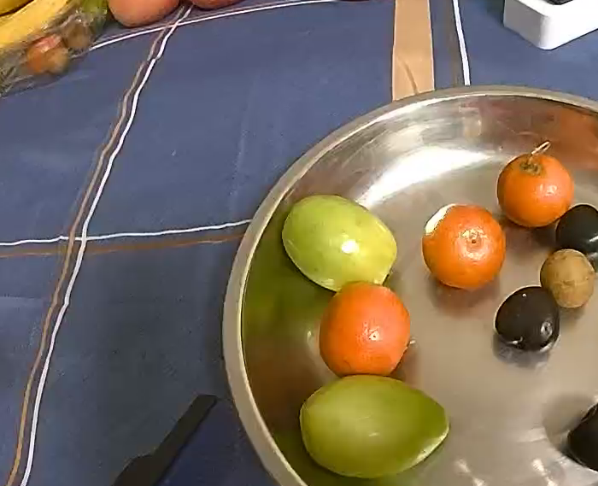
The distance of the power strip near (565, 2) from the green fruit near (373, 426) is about 296 millimeters.
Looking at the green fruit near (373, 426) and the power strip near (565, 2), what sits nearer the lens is the green fruit.
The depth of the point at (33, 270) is 303 millimeters.
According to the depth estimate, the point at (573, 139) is 236 millimeters from the camera.
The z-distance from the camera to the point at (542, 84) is 284 millimeters.
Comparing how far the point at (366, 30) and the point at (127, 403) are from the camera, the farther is the point at (366, 30).
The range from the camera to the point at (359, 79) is 317 millimeters.
